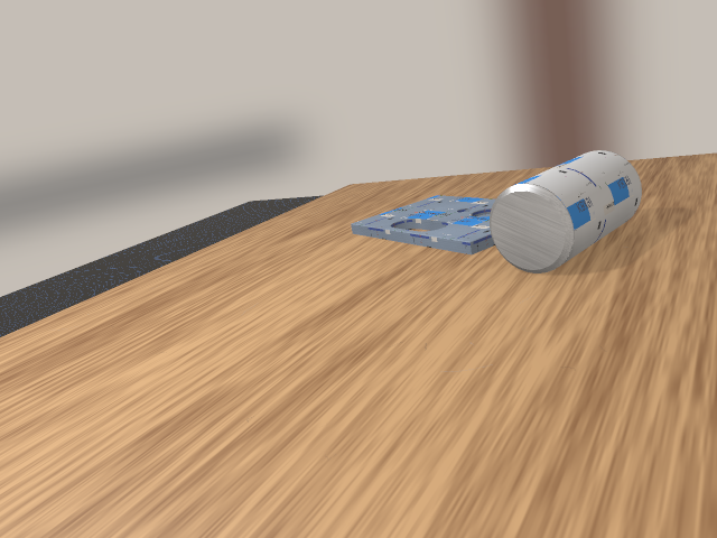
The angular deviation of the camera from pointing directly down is 73 deg.
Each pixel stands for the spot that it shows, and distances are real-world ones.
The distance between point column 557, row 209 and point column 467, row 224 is 15.8 cm.
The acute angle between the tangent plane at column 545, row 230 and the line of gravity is 0 deg.
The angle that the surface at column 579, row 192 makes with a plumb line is 38 deg.
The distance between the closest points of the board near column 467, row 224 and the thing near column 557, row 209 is 2.8 cm.
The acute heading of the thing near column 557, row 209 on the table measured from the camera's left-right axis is 45 deg.
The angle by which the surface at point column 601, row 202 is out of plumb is 14 deg.
